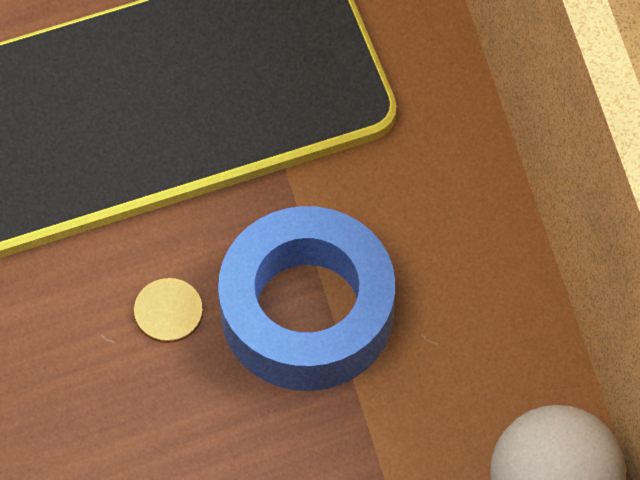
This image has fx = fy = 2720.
1. Camera-to-coin located at (168, 310) range?
0.843 m
2. How far is the spot at (126, 468) from me, looking through this camera?
0.821 m
3. Depth to the spot at (345, 232), please.
0.835 m
4. Straight-line distance, the spot at (135, 169) to the coin located at (168, 310)?
0.048 m
5. What's the depth of the spot at (156, 147) in this frame?
0.861 m
